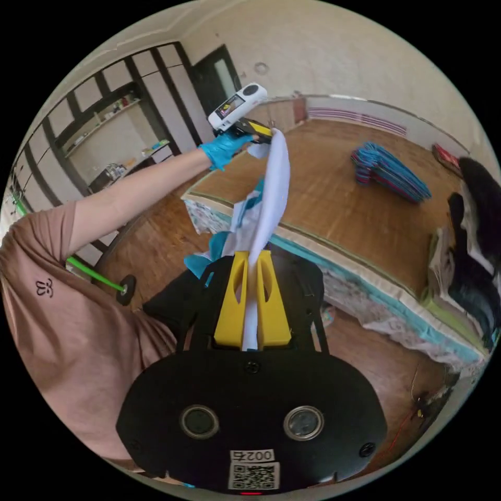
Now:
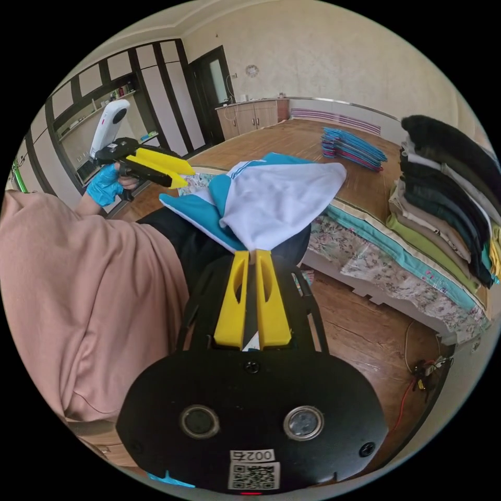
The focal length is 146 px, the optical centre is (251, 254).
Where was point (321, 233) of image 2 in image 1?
[348, 294]
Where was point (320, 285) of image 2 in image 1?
[341, 321]
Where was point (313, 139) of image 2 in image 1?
[339, 152]
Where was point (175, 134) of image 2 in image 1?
[186, 140]
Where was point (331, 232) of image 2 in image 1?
[360, 298]
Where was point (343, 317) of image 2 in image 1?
[359, 354]
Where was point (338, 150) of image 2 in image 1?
[374, 175]
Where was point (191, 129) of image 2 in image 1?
[203, 134]
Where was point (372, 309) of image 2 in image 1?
[390, 346]
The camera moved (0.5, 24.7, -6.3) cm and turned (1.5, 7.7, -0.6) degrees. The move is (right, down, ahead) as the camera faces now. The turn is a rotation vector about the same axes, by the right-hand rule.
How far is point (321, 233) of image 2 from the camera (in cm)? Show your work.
Match in image 1: (348, 294)
Lens distortion: too large to triangulate
Depth ≈ 54.7 cm
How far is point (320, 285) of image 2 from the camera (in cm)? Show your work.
Match in image 1: (341, 321)
Lens distortion: too large to triangulate
Depth ≈ 86.3 cm
